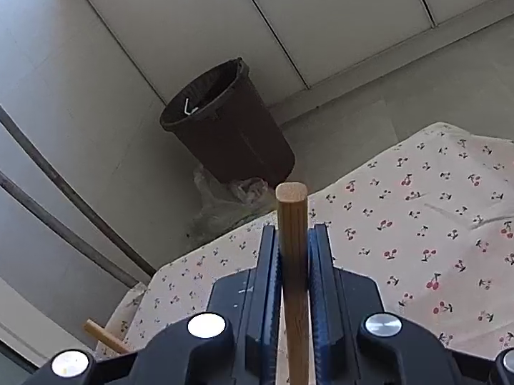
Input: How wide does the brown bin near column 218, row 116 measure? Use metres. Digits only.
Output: 0.210
